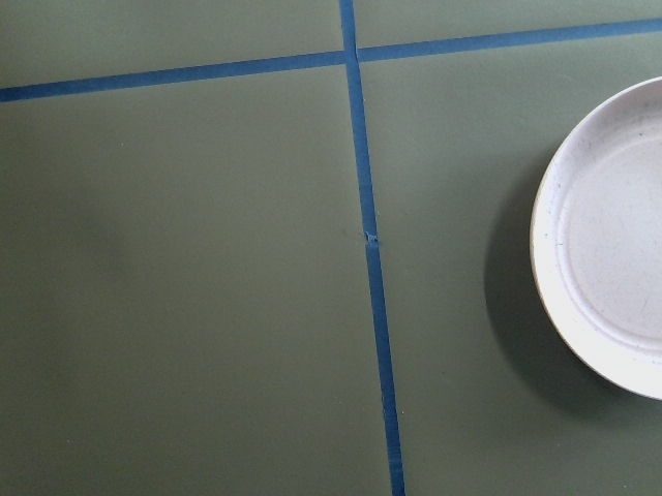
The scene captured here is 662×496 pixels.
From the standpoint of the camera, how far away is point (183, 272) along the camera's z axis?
35.3 centimetres

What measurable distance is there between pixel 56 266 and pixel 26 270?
0.88 inches

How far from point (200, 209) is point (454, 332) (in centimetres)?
20.8

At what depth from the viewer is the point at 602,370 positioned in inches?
13.22

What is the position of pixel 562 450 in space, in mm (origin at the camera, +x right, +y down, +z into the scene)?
(172, 149, 358)

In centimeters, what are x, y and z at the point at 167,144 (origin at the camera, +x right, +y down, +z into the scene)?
(-12.0, -7.8, 35.0)

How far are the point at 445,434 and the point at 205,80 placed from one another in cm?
31.5

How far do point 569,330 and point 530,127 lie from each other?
148 millimetres

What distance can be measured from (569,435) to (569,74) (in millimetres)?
268

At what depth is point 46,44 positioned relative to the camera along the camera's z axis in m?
0.348

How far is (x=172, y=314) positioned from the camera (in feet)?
1.159

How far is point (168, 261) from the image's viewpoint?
0.352 m

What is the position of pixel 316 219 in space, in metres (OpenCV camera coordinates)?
(-0.011, -0.023, 0.352)

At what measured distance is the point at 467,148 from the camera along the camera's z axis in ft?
1.157

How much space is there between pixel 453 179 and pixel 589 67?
0.424 ft

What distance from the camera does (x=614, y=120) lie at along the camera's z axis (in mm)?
344

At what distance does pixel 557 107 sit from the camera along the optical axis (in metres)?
0.353

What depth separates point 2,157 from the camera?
1.145ft
